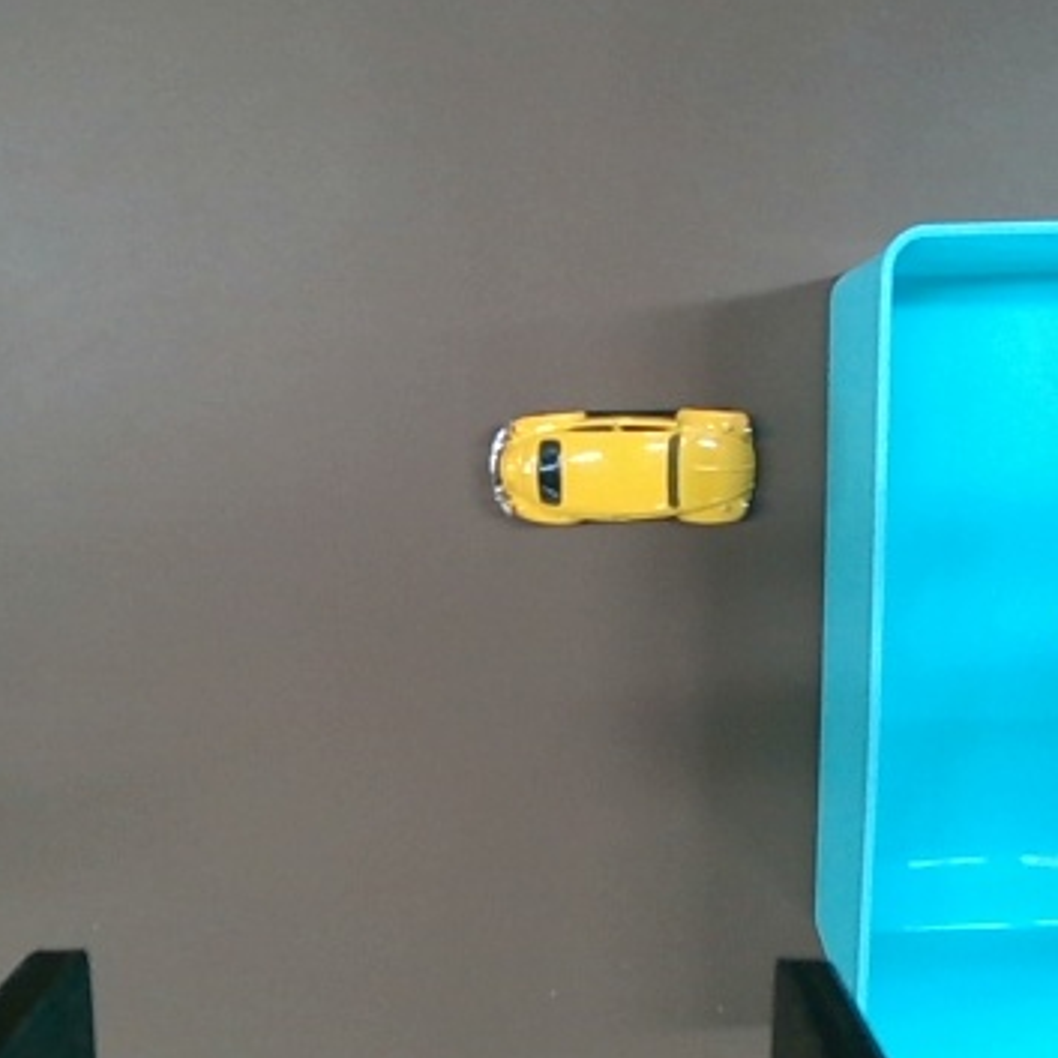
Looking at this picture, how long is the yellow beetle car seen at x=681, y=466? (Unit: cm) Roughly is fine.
Around 11 centimeters, longest side.
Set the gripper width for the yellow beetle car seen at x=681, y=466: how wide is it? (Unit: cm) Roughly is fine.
Around 4 centimeters across.
